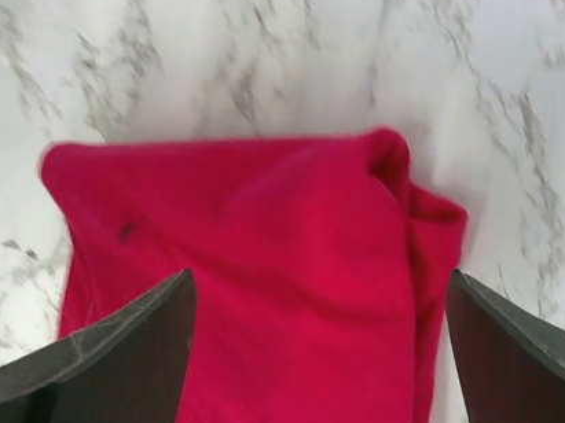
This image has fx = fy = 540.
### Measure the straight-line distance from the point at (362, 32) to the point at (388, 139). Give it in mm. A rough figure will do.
Approximately 67 mm.

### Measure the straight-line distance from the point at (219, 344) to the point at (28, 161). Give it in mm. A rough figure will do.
Approximately 196 mm.

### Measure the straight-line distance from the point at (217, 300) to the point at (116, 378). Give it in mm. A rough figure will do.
Approximately 184 mm.

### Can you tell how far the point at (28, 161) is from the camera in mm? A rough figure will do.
Its depth is about 373 mm.

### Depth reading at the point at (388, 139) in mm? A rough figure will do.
Maybe 239 mm.

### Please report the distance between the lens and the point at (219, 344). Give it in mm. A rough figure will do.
I'd say 276 mm.

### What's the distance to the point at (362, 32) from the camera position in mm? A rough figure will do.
Roughly 270 mm.

